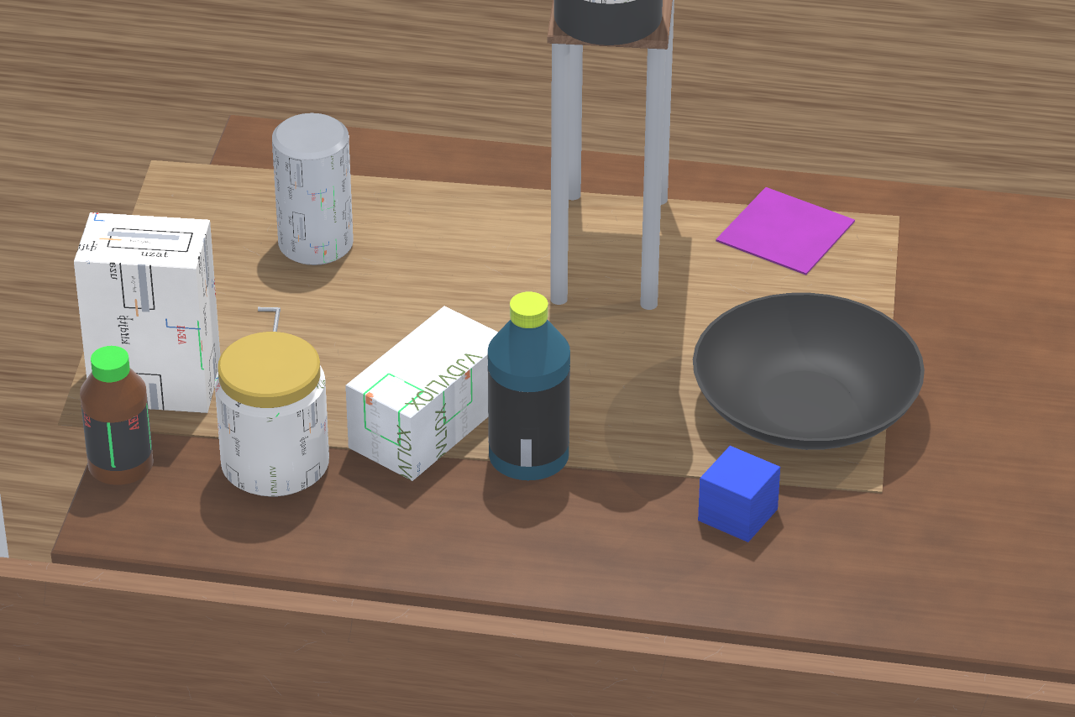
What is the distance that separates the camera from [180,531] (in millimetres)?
2656

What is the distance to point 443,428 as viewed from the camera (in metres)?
2.705

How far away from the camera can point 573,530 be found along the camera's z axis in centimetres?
265.8

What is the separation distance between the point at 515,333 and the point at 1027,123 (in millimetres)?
1999

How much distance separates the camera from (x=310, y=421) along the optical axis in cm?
264.5

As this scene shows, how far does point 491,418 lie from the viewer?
268.3 centimetres

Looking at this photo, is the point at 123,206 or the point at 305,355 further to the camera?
the point at 123,206

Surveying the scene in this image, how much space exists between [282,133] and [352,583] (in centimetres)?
45.3

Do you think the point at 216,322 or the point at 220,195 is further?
the point at 220,195

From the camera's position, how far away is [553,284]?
286.2cm

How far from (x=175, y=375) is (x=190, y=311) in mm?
71

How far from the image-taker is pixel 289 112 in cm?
450.3

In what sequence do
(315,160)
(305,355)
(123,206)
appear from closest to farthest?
(305,355) < (315,160) < (123,206)

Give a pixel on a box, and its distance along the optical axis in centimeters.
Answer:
(152, 303), 269.3 centimeters

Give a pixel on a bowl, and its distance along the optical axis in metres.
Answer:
[808,369], 2.802 metres

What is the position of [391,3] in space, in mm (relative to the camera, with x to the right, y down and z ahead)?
(-206, -501, 4705)

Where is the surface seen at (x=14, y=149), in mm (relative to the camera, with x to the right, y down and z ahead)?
(-696, -278, 4436)

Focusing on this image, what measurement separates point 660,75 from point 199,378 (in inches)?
17.82

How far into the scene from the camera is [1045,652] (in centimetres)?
255.2
